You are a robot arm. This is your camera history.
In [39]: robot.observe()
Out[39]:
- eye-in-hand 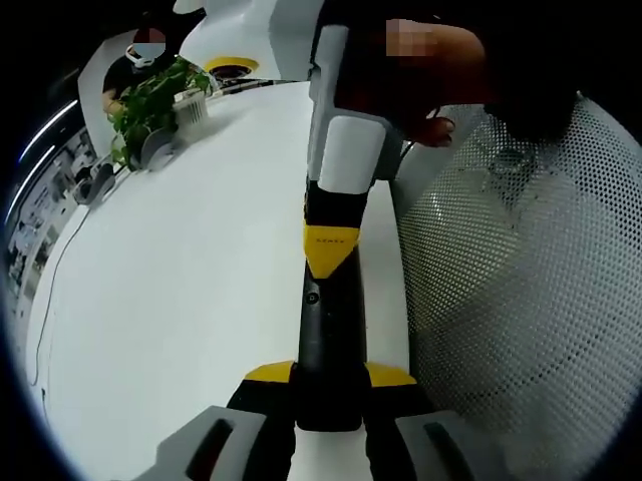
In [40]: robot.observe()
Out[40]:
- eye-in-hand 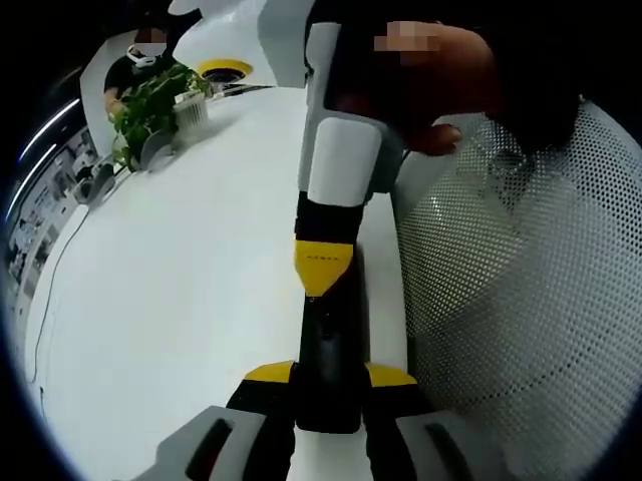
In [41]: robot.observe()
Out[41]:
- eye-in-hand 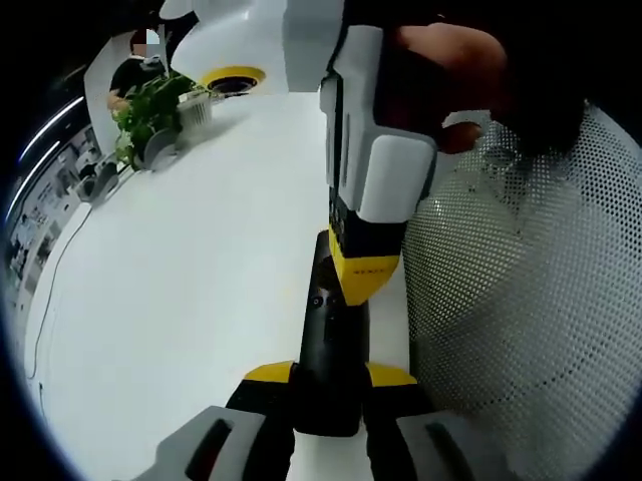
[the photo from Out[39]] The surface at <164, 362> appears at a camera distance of 11.4 centimetres.
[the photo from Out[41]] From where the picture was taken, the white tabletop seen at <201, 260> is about 17.4 centimetres away.
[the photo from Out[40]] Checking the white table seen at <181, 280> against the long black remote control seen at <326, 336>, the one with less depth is the long black remote control.
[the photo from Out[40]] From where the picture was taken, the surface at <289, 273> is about 16.5 centimetres away.
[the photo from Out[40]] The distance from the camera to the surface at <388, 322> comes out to 14.1 centimetres.
